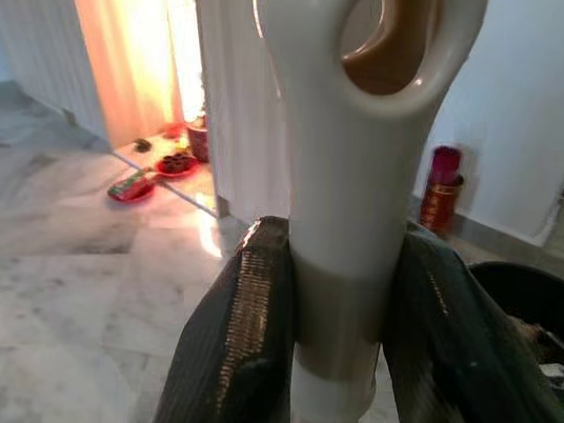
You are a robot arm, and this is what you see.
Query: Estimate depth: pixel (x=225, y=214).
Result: 140.2 cm
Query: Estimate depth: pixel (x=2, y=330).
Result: 105.2 cm
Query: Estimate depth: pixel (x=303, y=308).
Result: 8.2 cm
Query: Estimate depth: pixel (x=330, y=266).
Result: 7.4 cm
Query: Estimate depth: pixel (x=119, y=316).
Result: 108.2 cm
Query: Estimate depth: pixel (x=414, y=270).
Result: 7.5 cm
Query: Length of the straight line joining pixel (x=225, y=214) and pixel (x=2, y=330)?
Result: 65.3 cm
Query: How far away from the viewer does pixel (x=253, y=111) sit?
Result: 105.7 cm
